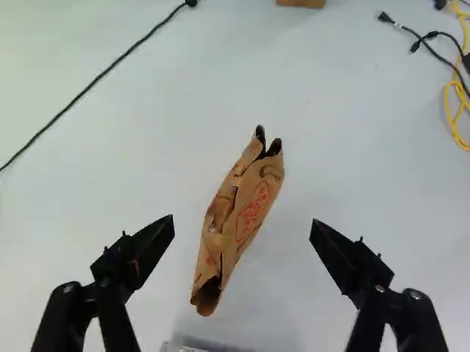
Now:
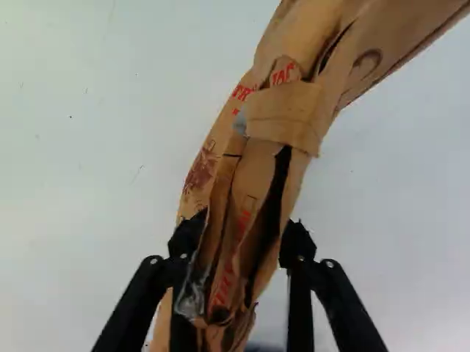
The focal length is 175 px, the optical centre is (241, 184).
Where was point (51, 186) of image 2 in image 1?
[124, 218]
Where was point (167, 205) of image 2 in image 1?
[194, 230]
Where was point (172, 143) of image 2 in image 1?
[201, 193]
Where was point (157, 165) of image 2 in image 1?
[191, 205]
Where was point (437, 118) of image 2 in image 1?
[345, 178]
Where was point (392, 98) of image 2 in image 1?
[317, 169]
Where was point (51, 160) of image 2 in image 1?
[129, 202]
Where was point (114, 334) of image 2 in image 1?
on the gripper
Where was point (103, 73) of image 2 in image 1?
[169, 158]
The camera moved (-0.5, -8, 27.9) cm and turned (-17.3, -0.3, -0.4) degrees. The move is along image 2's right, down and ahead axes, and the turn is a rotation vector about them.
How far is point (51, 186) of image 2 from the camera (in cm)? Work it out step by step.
Match in image 1: (124, 218)
Lens distortion: too large to triangulate
Depth ~ 38.2 cm
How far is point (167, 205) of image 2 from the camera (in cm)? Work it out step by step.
Match in image 1: (194, 230)
Lens distortion: small
With the camera's turn undone = (194, 230) rotated by (17.3, 0.3, 0.4) degrees = (196, 176)
Parallax in x = 196 - 167 = 29 px
Pixels from centre = 196 - 241 = -45 px
Depth = (focal length * move right - pixels from centre * move ahead) / parallax = (175 * (-0.5) - (-45) * 27.9) / 29 = (-87.5 - (-1255.5)) / 29 = 1168 / 29 = 40.3 cm
